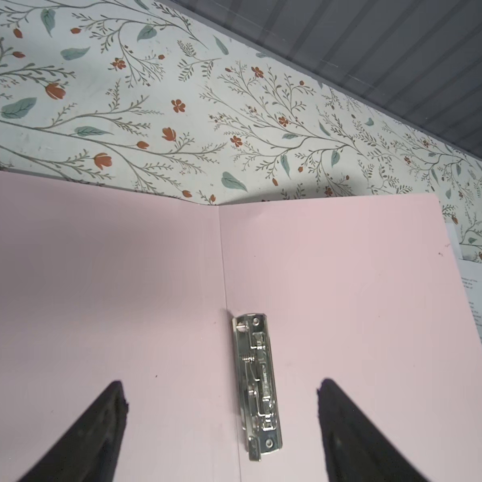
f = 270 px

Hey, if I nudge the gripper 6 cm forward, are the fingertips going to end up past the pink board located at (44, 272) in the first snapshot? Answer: No
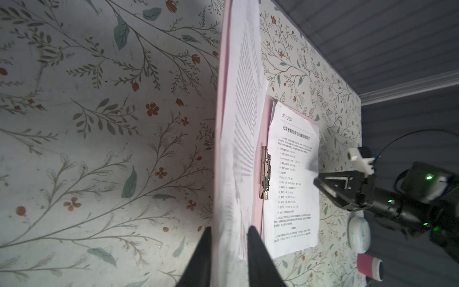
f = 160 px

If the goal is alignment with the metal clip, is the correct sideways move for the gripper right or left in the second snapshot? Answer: right
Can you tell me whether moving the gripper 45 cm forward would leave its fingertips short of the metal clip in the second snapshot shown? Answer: No
